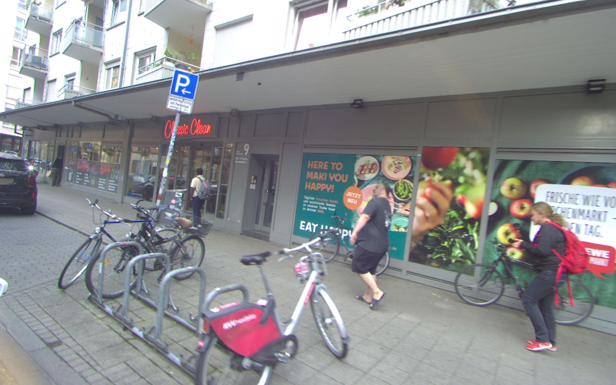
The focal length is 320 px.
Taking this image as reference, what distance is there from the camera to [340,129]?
7.24 meters

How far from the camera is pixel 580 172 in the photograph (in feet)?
15.4

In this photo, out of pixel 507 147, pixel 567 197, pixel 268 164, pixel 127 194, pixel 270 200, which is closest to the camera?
pixel 567 197

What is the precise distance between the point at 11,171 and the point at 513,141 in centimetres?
1111

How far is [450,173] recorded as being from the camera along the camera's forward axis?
227 inches

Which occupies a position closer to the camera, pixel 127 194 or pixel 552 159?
pixel 552 159

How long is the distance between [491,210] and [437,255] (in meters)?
1.16

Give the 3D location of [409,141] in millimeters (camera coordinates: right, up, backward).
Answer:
(1972, 952, -6244)

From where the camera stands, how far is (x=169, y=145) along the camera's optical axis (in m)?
12.0

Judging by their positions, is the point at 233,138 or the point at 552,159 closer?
the point at 552,159

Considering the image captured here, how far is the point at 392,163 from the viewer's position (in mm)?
6416

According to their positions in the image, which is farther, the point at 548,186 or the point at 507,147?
the point at 507,147

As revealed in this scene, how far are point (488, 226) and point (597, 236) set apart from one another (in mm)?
1351

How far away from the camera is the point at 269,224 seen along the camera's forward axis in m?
10.0

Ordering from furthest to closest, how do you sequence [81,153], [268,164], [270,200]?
[81,153], [270,200], [268,164]

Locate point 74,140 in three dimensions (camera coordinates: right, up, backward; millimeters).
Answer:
(-12378, 2627, -17051)

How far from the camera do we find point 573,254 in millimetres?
3440

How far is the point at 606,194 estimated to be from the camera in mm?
4520

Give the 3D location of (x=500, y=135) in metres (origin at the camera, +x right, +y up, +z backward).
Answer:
(3.21, 0.91, -5.35)

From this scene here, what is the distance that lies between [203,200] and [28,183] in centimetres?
438

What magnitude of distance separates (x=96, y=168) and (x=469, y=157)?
1588 centimetres

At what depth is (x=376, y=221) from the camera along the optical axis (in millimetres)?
4384

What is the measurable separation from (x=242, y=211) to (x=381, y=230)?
536cm
